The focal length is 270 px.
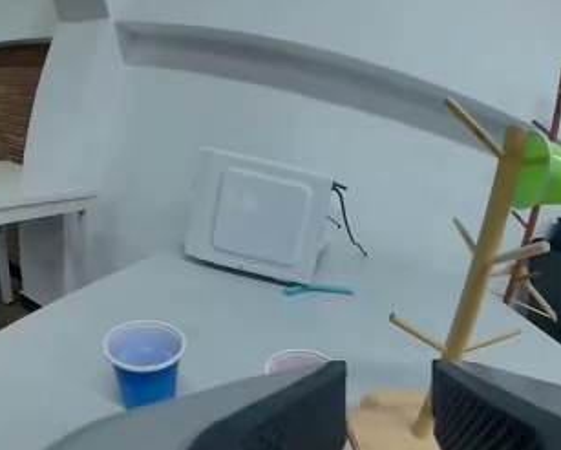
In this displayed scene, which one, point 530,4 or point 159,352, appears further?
point 530,4

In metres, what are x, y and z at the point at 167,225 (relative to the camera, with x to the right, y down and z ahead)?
(-0.510, 0.004, 1.296)

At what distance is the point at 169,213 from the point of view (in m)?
1.286

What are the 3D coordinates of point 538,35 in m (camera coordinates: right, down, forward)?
(1.061, -0.902, 0.718)

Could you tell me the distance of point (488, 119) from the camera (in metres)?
0.926

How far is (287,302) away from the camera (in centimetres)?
54.9

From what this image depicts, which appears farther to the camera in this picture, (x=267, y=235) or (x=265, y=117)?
(x=265, y=117)

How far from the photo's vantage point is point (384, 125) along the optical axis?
3.468 feet

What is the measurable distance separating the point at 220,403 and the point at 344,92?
1.199 m

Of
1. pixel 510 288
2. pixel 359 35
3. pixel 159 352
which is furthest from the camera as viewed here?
pixel 359 35

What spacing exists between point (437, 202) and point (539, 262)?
0.631m

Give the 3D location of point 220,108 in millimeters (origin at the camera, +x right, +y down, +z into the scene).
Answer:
(-277, -489, 1196)

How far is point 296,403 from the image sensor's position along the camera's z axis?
3.21 inches

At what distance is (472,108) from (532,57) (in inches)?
15.73

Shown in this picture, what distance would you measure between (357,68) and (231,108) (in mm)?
552

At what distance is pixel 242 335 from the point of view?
0.421 metres

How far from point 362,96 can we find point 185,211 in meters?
0.904

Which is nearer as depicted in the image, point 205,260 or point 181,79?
point 205,260

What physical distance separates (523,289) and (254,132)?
1.402 m

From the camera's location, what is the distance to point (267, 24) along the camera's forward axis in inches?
38.80

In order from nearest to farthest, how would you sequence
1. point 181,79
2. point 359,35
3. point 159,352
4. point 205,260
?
1. point 159,352
2. point 205,260
3. point 359,35
4. point 181,79

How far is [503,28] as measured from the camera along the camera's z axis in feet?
2.498

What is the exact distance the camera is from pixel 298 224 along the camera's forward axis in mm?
587
